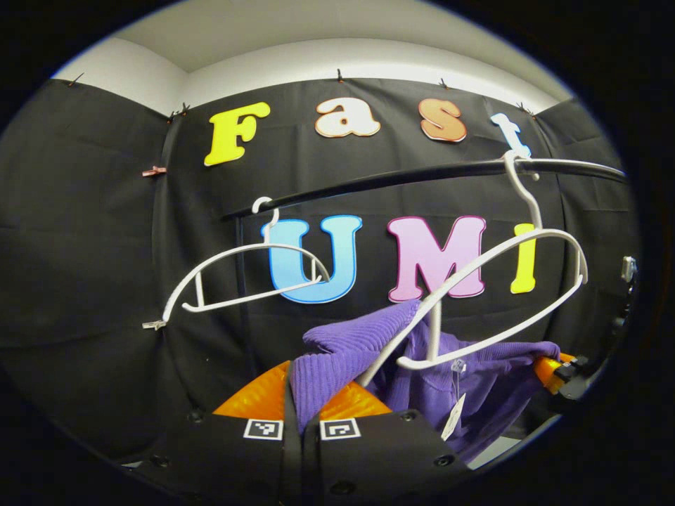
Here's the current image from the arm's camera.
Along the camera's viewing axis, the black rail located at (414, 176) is 23.5 cm out.
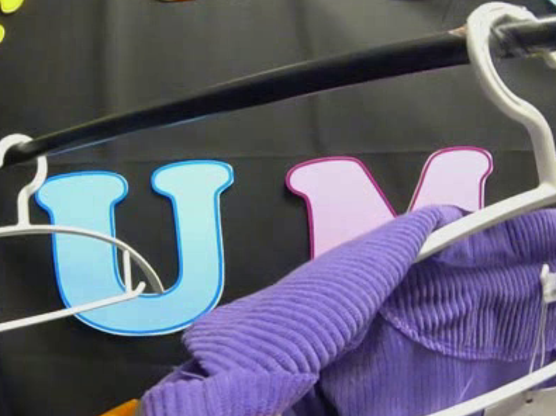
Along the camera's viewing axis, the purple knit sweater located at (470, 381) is 18.4 cm out.
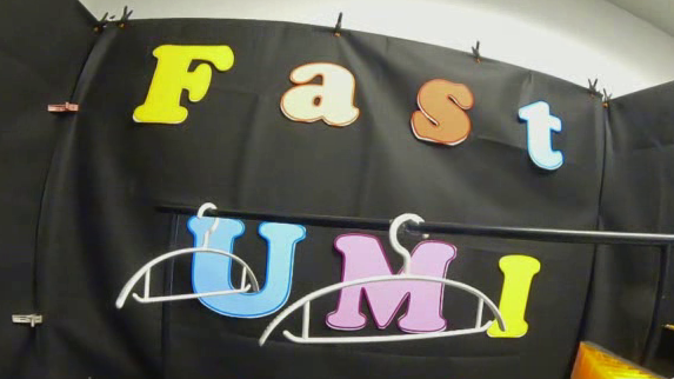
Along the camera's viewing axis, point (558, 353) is 100.6 cm out.
